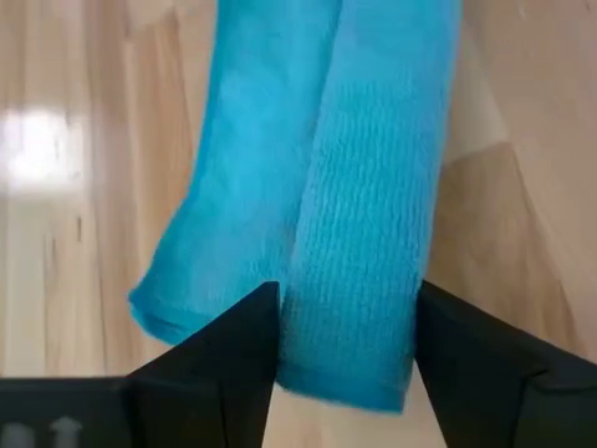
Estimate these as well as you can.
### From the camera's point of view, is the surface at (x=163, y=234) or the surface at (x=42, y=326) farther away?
The surface at (x=42, y=326).

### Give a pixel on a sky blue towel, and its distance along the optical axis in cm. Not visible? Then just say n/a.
(x=325, y=187), 10.7 centimeters

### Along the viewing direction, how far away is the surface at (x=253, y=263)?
16.1 centimeters.

